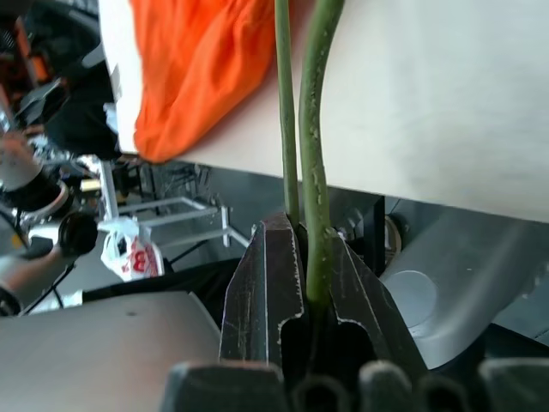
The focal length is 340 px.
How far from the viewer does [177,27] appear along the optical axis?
0.894ft

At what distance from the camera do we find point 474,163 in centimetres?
11.3

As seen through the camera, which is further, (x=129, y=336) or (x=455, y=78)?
(x=129, y=336)

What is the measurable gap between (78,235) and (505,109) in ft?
1.565

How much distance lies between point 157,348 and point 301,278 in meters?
0.228

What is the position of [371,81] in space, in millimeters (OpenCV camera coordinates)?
(41, -51, 140)

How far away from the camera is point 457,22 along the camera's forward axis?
0.107 m

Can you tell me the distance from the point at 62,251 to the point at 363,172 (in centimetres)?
42.5

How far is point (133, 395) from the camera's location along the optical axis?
0.702ft

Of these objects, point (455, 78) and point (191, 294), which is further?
point (191, 294)

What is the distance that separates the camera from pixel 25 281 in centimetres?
40.4

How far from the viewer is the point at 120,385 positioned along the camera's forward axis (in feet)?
0.724

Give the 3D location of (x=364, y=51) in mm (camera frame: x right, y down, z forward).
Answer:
(39, -63, 139)

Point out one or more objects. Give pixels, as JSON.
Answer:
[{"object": "wire", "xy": [314, 171]}]

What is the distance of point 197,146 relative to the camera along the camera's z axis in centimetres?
31.4

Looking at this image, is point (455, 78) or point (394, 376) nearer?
point (394, 376)

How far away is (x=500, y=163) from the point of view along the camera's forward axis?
0.106 metres

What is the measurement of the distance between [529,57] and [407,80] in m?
0.040
